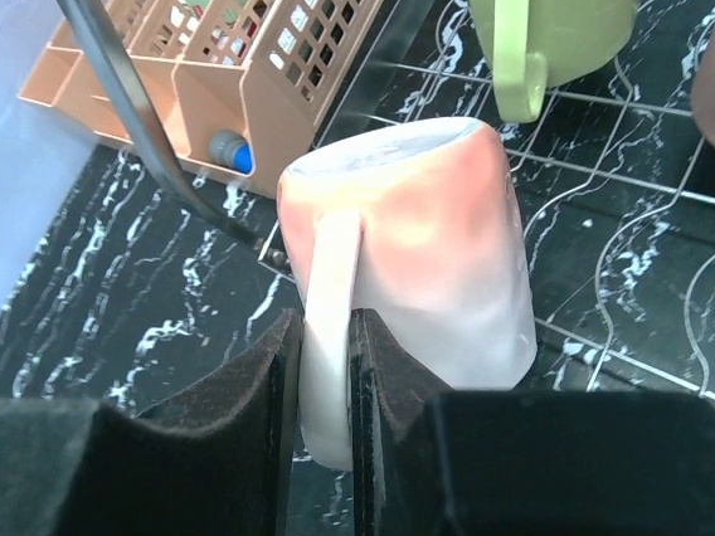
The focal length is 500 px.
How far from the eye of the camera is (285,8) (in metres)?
0.353

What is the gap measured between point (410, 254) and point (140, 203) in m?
0.420

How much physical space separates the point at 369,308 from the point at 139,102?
143mm

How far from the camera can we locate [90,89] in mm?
486

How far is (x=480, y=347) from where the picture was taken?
174 mm

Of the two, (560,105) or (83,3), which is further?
(560,105)

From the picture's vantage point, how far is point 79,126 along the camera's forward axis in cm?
51.0

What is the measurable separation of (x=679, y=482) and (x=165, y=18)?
58.7cm

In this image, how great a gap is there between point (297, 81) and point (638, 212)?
0.846 ft

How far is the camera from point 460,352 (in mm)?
171

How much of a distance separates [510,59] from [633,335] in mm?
154

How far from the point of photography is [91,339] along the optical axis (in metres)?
0.466

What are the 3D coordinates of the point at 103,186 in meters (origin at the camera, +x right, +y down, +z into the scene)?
(-0.280, -0.089, 0.540)

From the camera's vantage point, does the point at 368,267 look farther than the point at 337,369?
Yes

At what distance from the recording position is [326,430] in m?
0.129

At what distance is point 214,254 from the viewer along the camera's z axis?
16.69 inches

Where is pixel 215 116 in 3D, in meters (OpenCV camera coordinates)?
(-0.122, -0.131, 0.424)

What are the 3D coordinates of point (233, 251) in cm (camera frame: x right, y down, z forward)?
(-10.4, -1.4, 41.4)

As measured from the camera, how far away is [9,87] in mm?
524

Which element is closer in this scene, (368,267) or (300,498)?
(368,267)

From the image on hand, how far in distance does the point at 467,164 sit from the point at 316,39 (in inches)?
11.06

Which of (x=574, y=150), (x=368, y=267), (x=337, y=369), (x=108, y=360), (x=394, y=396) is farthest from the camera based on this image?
(x=108, y=360)

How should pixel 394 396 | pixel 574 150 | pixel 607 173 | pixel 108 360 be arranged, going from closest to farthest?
pixel 394 396 → pixel 607 173 → pixel 574 150 → pixel 108 360
